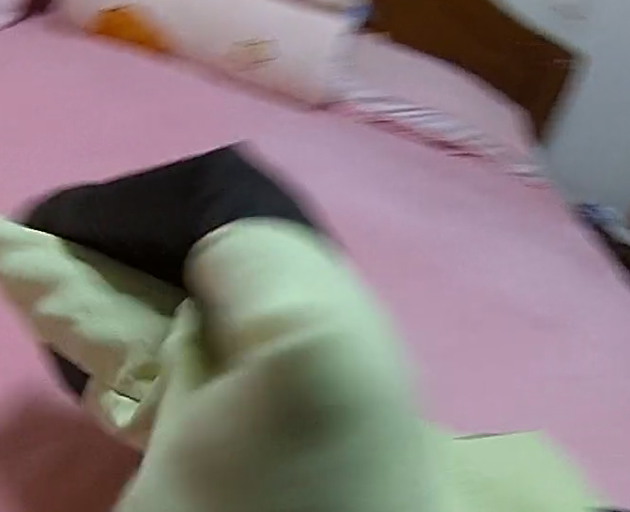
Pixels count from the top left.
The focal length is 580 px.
I'd like to know the distance between the green garment at (288, 498) and pixel (547, 273). (in cm) Answer in a sentence.
Taking depth into account, the green garment at (288, 498) and pixel (547, 273) are 86.1 cm apart.
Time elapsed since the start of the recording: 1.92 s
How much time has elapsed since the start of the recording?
The elapsed time is 1.92 s.
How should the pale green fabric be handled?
It should be gripped gently and lifted slowly to avoid creasing or stretching it.
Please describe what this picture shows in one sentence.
A blurred view shows pale green fabric and a black item above a bed with pink bedding, with pillows and a brown headboard in the background.
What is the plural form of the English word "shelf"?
Shelves
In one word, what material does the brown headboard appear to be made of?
Wood
